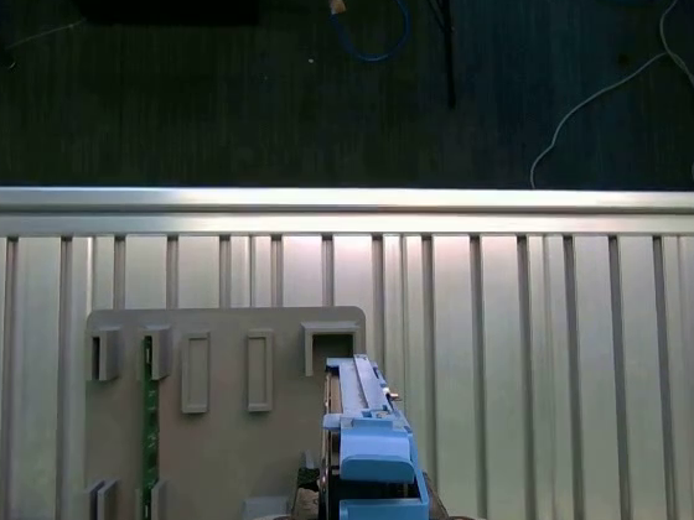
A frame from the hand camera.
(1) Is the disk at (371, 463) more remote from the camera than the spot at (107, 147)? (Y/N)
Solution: N
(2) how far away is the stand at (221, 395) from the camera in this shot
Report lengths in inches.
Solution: The camera is 13.9 inches from the stand at (221, 395).
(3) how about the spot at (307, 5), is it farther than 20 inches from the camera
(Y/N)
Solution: Y
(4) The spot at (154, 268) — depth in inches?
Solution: 14.5 inches, roughly.
